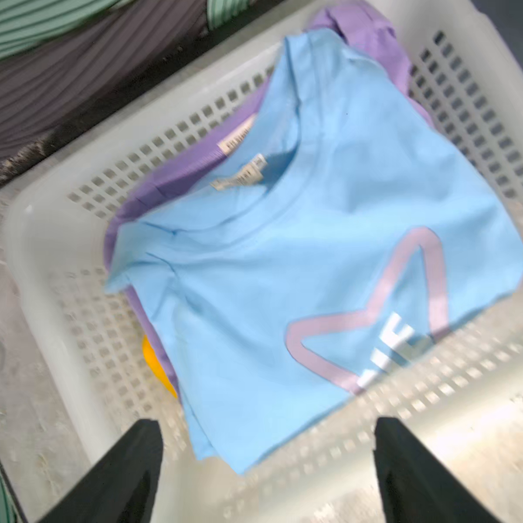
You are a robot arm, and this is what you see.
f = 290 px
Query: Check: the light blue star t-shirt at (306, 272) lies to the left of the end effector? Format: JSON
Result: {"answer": false}
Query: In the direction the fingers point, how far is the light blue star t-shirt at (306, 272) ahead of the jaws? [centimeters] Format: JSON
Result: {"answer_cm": 12.8}
